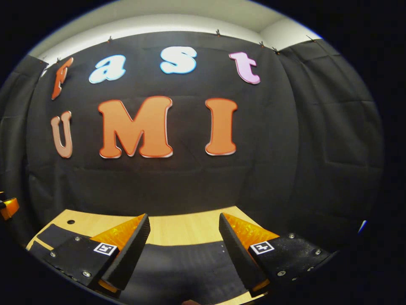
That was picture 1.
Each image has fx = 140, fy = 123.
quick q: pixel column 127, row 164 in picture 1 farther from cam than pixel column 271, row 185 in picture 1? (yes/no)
No
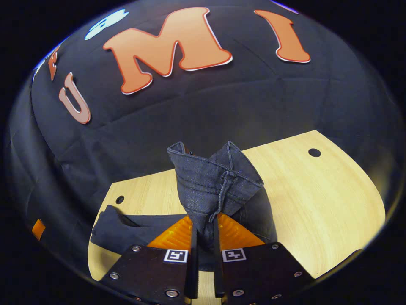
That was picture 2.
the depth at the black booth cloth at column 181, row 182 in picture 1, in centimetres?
Roughly 69.6 centimetres.
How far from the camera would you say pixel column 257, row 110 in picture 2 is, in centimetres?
It's 42.9 centimetres away.
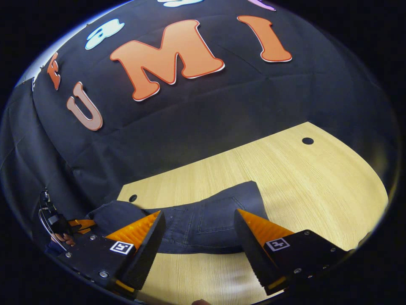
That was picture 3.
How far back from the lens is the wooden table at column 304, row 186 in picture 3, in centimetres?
That's 31.1 centimetres.
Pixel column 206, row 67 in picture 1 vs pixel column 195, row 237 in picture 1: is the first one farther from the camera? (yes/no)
Yes
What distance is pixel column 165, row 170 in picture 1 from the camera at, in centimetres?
I'd estimate 66.8 centimetres.
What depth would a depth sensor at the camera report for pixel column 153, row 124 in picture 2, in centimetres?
It's about 45.8 centimetres away.
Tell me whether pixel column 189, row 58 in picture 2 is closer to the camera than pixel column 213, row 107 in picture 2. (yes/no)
Yes
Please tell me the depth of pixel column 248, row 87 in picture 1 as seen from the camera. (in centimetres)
Somewhere near 72.6 centimetres.
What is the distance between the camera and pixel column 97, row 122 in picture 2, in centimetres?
It's about 43.6 centimetres away.
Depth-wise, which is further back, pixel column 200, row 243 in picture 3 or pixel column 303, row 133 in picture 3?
Looks like pixel column 303, row 133 in picture 3.
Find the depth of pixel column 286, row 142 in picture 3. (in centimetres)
About 50.0 centimetres from the camera.
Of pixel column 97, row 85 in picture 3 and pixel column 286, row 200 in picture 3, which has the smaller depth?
I'd say pixel column 286, row 200 in picture 3.
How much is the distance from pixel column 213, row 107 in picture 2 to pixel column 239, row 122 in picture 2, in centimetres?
About 11.0 centimetres, straight-line.
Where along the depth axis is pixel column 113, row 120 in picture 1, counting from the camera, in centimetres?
About 56.0 centimetres from the camera.
